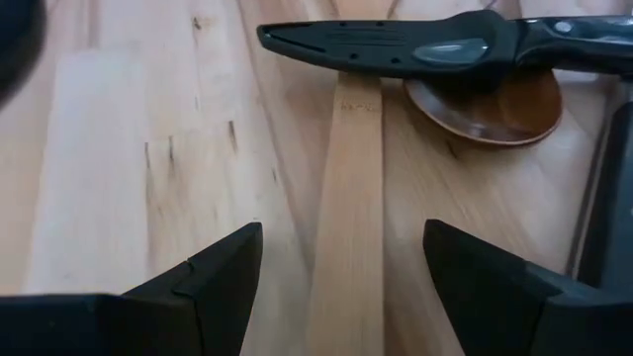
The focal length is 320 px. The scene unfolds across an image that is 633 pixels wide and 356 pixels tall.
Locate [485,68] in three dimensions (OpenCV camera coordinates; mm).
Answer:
(61, -41, 117)

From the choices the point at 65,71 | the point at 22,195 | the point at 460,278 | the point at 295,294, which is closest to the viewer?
the point at 460,278

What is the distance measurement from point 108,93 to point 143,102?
0.066 feet

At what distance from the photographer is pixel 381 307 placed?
10.1 cm

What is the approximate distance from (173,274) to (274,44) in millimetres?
92

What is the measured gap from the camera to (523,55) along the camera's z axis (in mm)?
120

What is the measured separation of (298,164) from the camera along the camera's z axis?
0.127 metres

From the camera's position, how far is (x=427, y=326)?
99mm

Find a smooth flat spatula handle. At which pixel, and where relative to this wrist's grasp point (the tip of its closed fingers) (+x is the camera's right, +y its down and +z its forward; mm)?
(352, 198), offset (2, -13, 8)

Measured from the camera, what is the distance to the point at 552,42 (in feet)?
0.389

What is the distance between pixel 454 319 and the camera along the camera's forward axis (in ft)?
0.293

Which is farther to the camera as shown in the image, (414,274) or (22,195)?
(22,195)

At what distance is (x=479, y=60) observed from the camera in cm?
11.6

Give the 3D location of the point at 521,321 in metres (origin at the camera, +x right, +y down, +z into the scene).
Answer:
(0.041, 0.029, 0.064)

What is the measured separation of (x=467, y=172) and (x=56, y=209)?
6.31 inches

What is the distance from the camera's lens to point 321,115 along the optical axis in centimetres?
13.7

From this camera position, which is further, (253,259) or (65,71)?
(65,71)

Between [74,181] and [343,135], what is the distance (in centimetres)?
11.1
